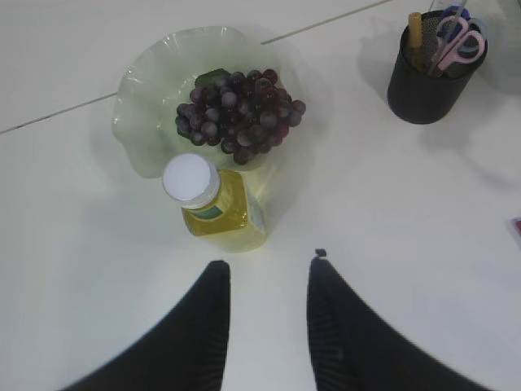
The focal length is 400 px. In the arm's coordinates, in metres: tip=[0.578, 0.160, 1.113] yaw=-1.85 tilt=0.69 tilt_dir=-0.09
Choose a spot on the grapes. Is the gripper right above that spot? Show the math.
Grapes: at (235, 118)
Going straight down, the gripper lands at: (310, 308)
Error right in the image ≈ -0.078 m
Error up in the image ≈ 0.208 m
Image right, in the arm's axes = (cos(yaw), sin(yaw)) = (cos(-1.85), sin(-1.85)) = (-0.276, -0.961)
Image up, in the arm's axes = (-sin(yaw), cos(yaw)) = (0.961, -0.276)
Move = error right · image right + error up · image up = -0.078 · (-0.276, -0.961) + 0.208 · (0.961, -0.276) = (0.221, 0.018) m
Target = tip + move = (0.578, 0.160) + (0.221, 0.018) = (0.799, 0.178) m
Distance to move = √(0.221² + 0.018²) = 0.222 m
Lined up (within 0.02 m)? 0.222 ≥ 0.02, so no
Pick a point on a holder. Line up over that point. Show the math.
Holder: at (431, 74)
Going straight down, the gripper lands at: (310, 308)
Error right in the image ≈ 0.139 m
Error up in the image ≈ 0.243 m
Image right, in the arm's axes = (cos(yaw), sin(yaw)) = (cos(-1.85), sin(-1.85)) = (-0.276, -0.961)
Image up, in the arm's axes = (-sin(yaw), cos(yaw)) = (0.961, -0.276)
Move = error right · image right + error up · image up = 0.139 · (-0.276, -0.961) + 0.243 · (0.961, -0.276) = (0.195, -0.201) m
Target = tip + move = (0.578, 0.160) + (0.195, -0.201) = (0.773, -0.041) m
Distance to move = √(0.195² + (-0.201)²) = 0.280 m
Already lined up (within 0.02 m)? 0.280 ≥ 0.02, so no
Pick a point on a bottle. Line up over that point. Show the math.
Bottle: at (212, 200)
Going straight down, the gripper lands at: (310, 308)
Error right in the image ≈ -0.068 m
Error up in the image ≈ 0.078 m
Image right, in the arm's axes = (cos(yaw), sin(yaw)) = (cos(-1.85), sin(-1.85)) = (-0.276, -0.961)
Image up, in the arm's axes = (-sin(yaw), cos(yaw)) = (0.961, -0.276)
Move = error right · image right + error up · image up = -0.068 · (-0.276, -0.961) + 0.078 · (0.961, -0.276) = (0.094, 0.044) m
Target = tip + move = (0.578, 0.160) + (0.094, 0.044) = (0.672, 0.204) m
Distance to move = √(0.094² + 0.044²) = 0.104 m
Already lined up (within 0.02 m)? 0.104 ≥ 0.02, so no
